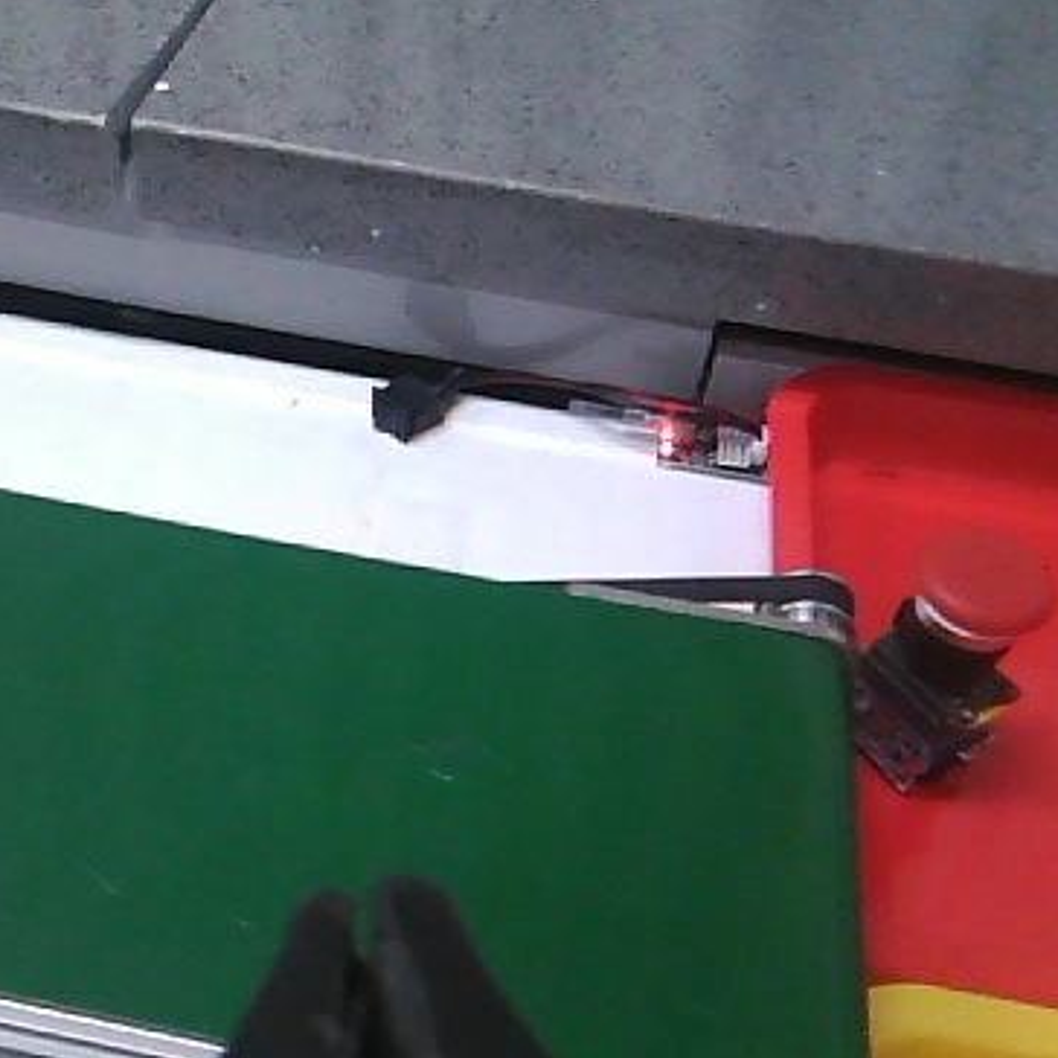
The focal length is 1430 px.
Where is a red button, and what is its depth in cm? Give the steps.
Location: (989, 582)
Edge pixels: (919, 582), (1053, 582)
Size in pixels = 1053 - 919 = 134 px
Physical size: about 3.5 cm
Distance from the camera = focal length * physical size / size in pixels = 1430 * 3.5 / 134 = 37.4 cm
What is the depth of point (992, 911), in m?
0.407
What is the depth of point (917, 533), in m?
0.517
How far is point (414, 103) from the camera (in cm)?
52.3
